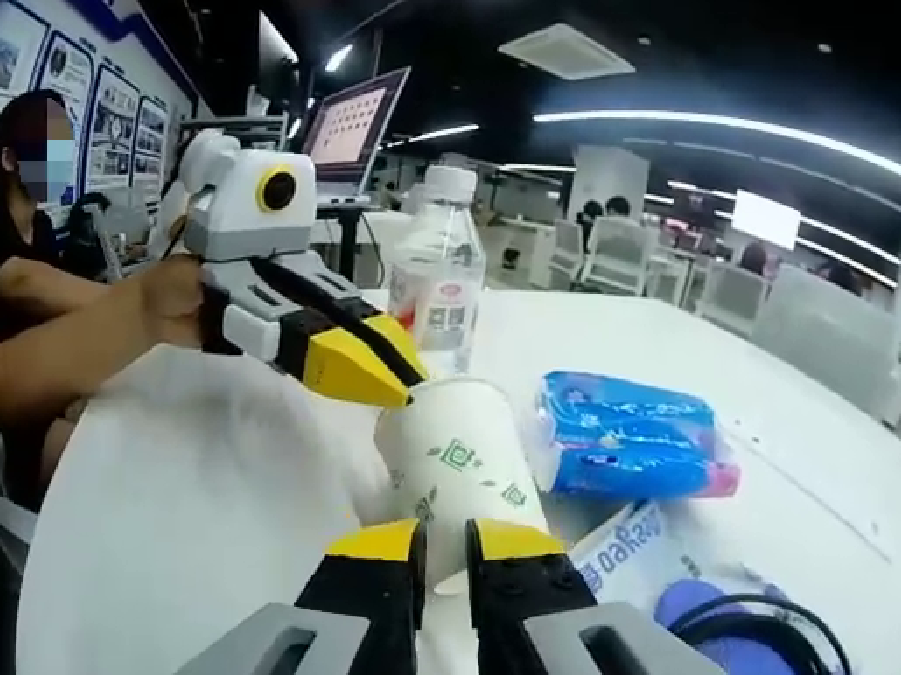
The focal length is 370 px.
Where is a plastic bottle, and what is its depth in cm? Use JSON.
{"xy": [438, 261], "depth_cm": 21.2}
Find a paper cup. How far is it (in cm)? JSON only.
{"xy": [450, 446], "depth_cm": 14.4}
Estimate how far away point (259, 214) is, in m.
0.18
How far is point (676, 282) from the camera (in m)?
2.92
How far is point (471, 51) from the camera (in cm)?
280.4
